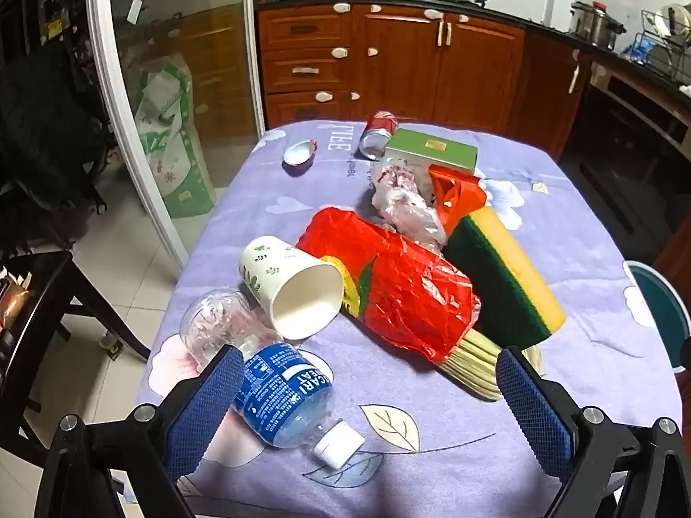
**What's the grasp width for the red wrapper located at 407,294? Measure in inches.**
3.4 inches

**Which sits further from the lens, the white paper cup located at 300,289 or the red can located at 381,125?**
The red can

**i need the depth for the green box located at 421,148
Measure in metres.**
0.326 metres

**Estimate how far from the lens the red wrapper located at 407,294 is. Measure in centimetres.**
25.1 centimetres

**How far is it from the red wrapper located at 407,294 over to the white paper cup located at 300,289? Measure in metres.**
0.101 metres

